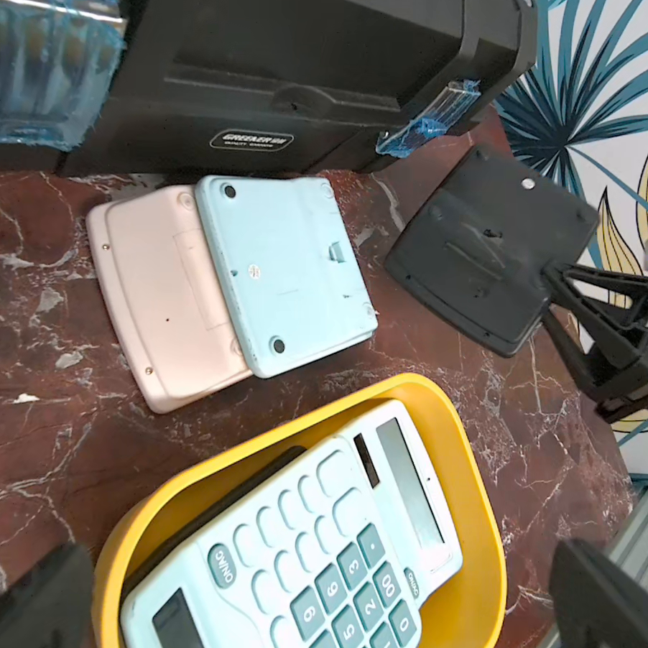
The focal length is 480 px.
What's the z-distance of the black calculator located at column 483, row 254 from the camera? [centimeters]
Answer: 37.5 centimeters.
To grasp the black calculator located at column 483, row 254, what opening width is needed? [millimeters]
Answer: 106 millimeters.
